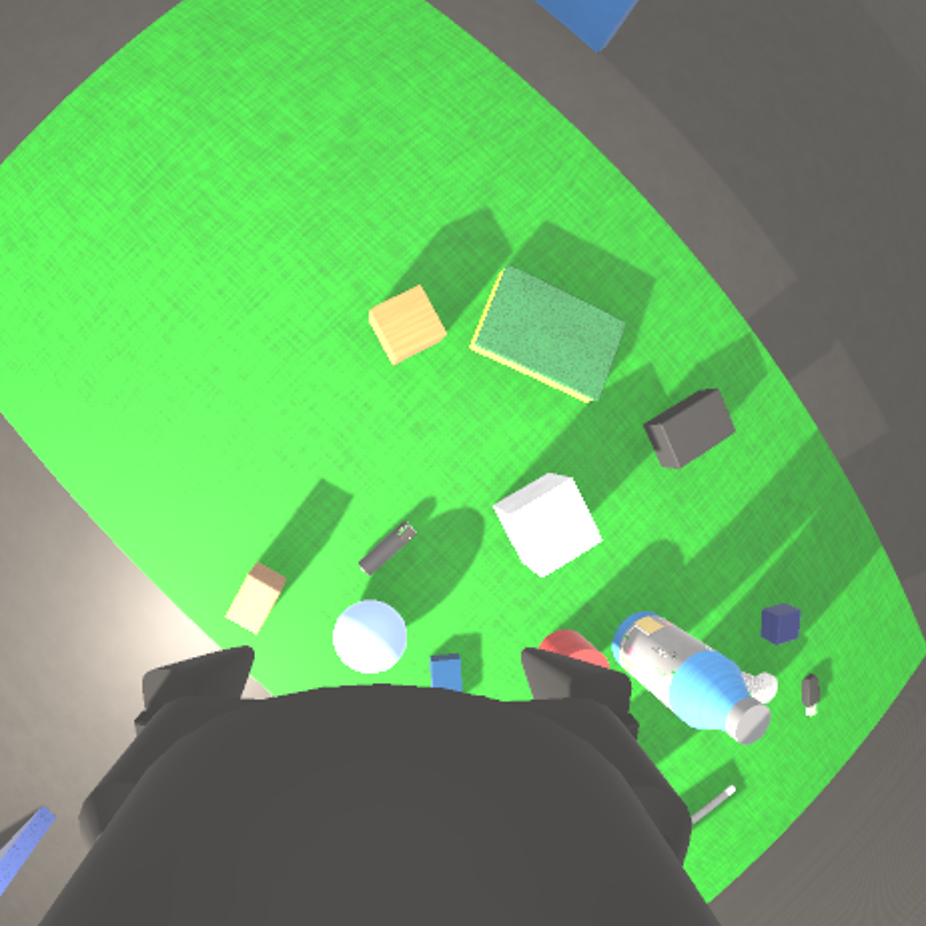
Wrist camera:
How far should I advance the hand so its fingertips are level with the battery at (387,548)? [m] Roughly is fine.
0.30 meters.
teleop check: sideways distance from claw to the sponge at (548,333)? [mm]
Right by 122 millimeters.
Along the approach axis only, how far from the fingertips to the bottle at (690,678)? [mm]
200 millimeters.
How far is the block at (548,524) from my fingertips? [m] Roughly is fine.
0.29 meters.
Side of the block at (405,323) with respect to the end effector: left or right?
Right.
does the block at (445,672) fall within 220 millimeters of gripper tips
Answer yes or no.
No.
